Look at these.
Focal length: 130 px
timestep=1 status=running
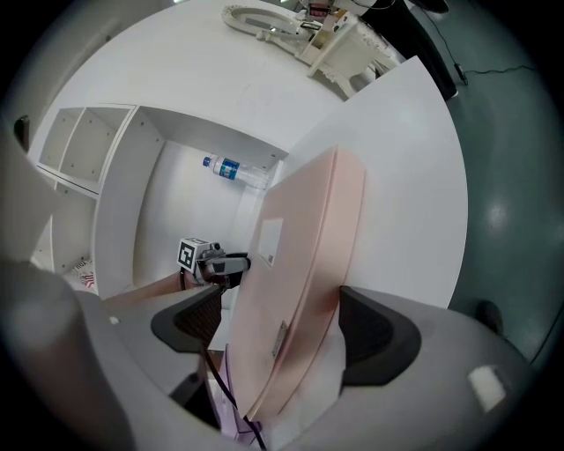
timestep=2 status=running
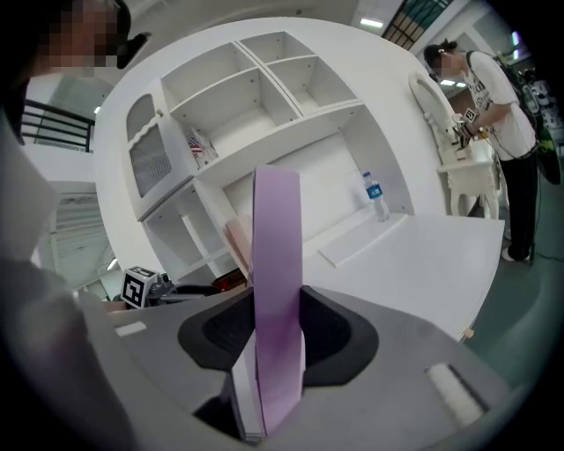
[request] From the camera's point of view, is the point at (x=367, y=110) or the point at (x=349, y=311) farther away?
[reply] The point at (x=367, y=110) is the farther one.
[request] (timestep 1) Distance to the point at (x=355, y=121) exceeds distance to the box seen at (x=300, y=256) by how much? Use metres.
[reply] Approximately 0.050 m.
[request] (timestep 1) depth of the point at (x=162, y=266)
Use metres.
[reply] Close to 0.491 m.
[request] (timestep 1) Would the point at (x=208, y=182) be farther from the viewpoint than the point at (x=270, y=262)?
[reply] yes
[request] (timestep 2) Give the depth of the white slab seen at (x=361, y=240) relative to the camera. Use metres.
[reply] 0.489 m, roughly.
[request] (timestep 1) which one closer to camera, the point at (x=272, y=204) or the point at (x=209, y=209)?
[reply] The nearer one is the point at (x=272, y=204).
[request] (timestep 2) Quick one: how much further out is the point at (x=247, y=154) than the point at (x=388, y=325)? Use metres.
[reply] The point at (x=247, y=154) sits 0.382 m further back.
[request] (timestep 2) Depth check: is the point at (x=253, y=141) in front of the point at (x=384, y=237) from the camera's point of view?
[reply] yes
